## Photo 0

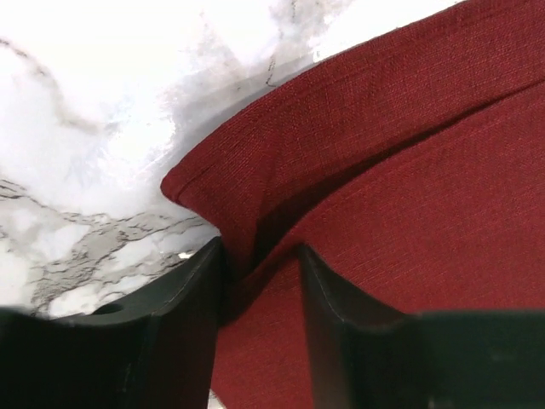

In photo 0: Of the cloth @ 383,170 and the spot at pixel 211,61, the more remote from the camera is the cloth @ 383,170.
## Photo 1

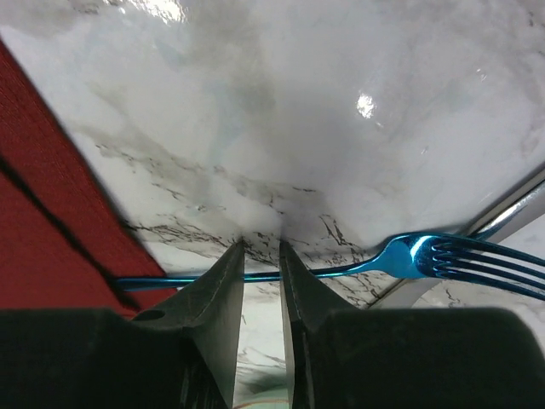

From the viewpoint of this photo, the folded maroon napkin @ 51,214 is 14.4 centimeters away.
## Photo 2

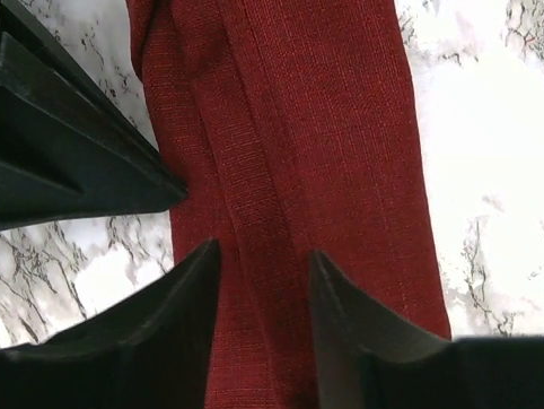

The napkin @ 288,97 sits 14.9 centimeters from the camera.
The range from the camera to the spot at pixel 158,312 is 8.9 centimeters.
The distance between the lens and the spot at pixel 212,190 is 16.4 centimeters.
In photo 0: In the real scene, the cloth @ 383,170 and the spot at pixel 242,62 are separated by 7.4 centimeters, point to point.
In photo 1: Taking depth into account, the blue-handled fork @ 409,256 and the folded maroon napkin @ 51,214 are 15.5 centimeters apart.
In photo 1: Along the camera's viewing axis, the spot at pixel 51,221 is 14.8 centimeters out.
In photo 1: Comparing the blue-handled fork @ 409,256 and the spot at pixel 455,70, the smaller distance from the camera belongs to the spot at pixel 455,70.
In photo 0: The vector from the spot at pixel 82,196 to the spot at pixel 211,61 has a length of 7.8 centimeters.
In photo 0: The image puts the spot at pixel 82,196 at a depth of 14.0 centimeters.
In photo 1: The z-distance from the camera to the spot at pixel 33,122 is 10.9 centimeters.
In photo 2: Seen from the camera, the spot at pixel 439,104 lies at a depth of 16.5 centimeters.
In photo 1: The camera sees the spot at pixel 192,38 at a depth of 8.7 centimeters.
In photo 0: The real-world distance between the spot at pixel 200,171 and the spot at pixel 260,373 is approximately 11.8 centimeters.
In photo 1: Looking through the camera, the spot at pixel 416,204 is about 12.2 centimeters away.
